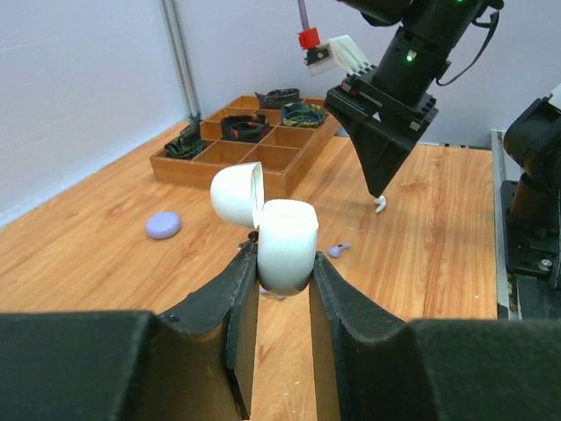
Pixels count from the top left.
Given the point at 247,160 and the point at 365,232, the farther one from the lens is the point at 247,160.
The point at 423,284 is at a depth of 0.386 metres.
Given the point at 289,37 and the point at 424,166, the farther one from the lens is the point at 289,37.
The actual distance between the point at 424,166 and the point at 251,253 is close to 0.543 metres.
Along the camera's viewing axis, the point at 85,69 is 0.682 metres out.
